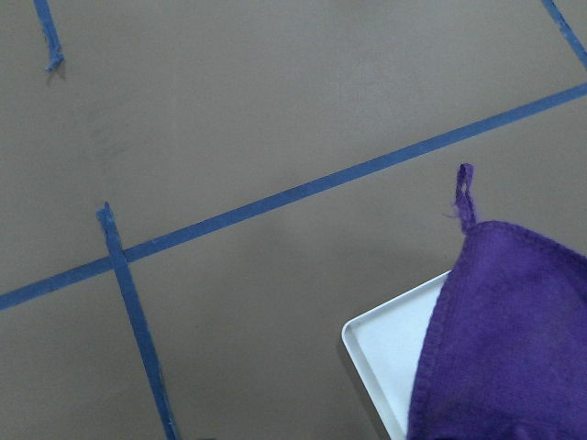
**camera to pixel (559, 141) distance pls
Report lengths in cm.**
33cm

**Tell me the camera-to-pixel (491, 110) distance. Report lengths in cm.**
34cm

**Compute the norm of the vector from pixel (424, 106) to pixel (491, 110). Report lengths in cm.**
5cm

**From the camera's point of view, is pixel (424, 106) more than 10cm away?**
yep

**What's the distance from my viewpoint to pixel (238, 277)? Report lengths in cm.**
30cm

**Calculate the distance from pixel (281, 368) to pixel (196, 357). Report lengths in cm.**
6cm

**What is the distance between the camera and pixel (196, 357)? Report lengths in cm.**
28cm

